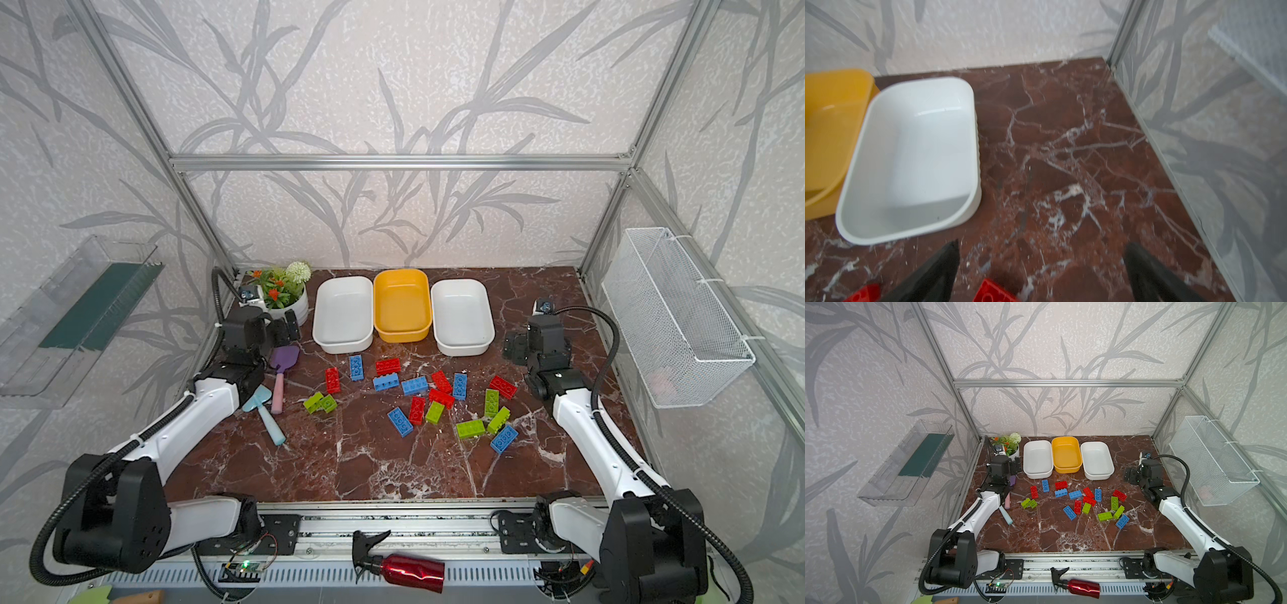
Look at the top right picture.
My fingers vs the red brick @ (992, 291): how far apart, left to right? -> Best guess: 5.6 centimetres left.
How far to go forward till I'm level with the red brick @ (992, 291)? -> About 5.3 centimetres, forward only.
